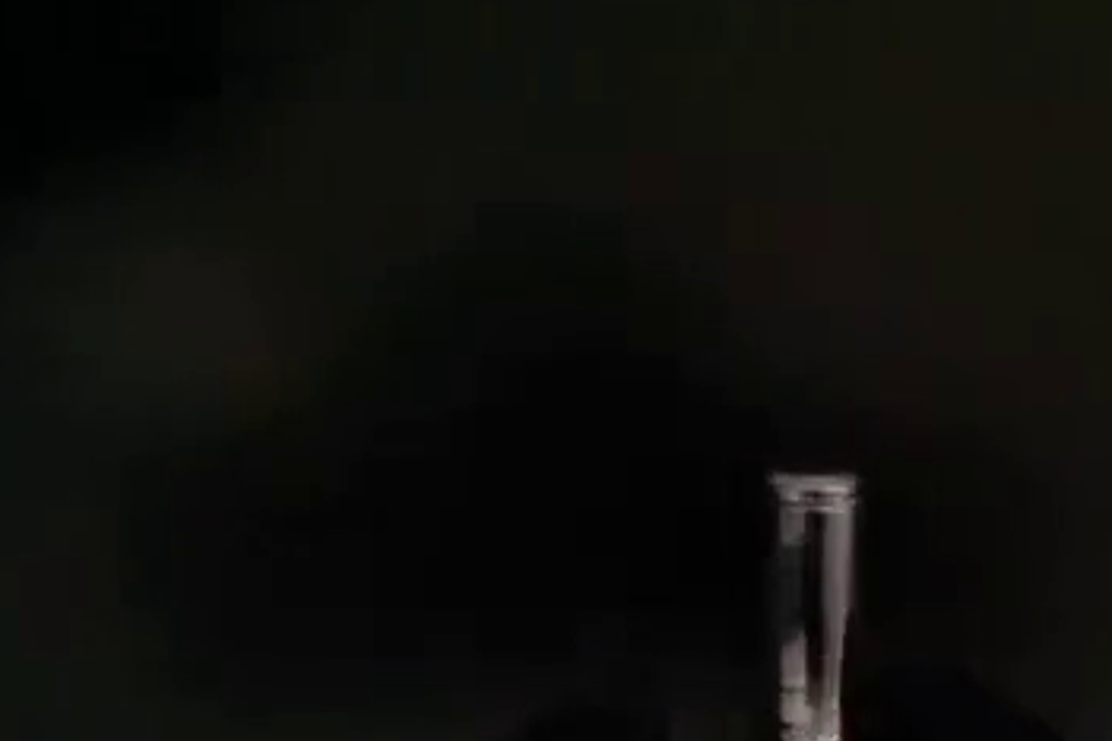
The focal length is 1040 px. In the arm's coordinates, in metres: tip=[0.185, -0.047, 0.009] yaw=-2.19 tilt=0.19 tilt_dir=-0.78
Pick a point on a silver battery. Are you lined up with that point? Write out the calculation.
Silver battery: at (809, 612)
Spot straight below the gripper: (713, 585)
Offset right in the image ≈ 0.012 m
Offset up in the image ≈ -0.004 m
Image right, in the arm's axes = (cos(yaw), sin(yaw)) = (cos(-2.19), sin(-2.19)) = (-0.580, -0.814)
Image up, in the arm's axes = (-sin(yaw), cos(yaw)) = (0.814, -0.580)
Move = offset right × image right + offset up × image up = 0.012 × (-0.580, -0.814) + (-0.004) × (0.814, -0.580) = (-0.010, -0.007) m
Target = tip + move = (0.185, -0.047) + (-0.010, -0.007) = (0.175, -0.054) m
Distance to move = √((-0.010)² + (-0.007)²) = 0.012 m
Lined up (within 0.02 m)? 0.012 < 0.02, so yes
